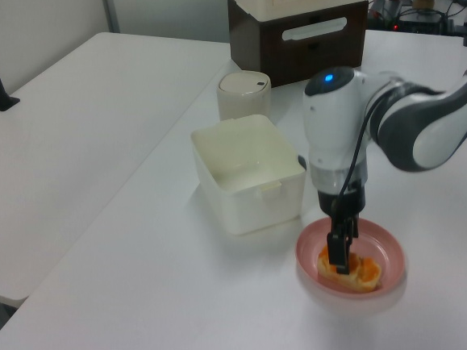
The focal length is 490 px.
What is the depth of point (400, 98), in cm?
66.2
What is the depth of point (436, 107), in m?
0.621
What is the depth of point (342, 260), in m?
0.788
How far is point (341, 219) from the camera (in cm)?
78.6
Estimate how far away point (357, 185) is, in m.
0.735
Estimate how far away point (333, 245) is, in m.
0.781
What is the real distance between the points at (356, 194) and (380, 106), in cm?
15.3
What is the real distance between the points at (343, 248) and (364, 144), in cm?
17.1
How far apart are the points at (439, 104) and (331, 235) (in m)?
0.267
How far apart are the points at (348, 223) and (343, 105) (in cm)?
23.3
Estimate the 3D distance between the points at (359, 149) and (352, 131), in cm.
4.2
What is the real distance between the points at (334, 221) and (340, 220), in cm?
1.1
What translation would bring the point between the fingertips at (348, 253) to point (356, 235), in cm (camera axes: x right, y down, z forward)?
2.2, -2.9, 2.5
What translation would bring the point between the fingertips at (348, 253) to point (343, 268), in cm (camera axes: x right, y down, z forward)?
-2.1, 1.5, -5.4
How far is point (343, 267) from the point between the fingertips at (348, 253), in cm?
6.1
